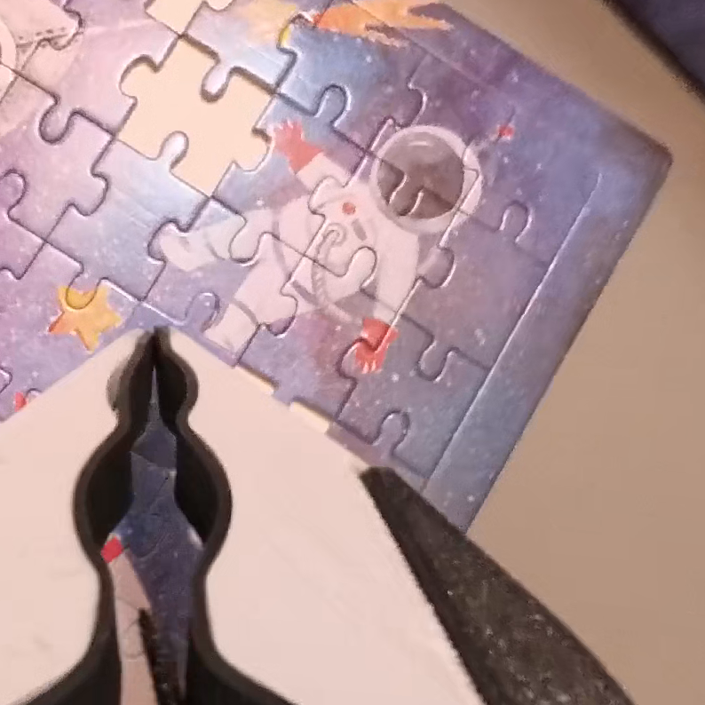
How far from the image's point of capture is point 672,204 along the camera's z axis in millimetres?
218

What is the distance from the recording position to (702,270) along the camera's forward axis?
0.22 metres

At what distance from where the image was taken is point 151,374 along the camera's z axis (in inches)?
5.09

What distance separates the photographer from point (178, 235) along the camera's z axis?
17.2 centimetres
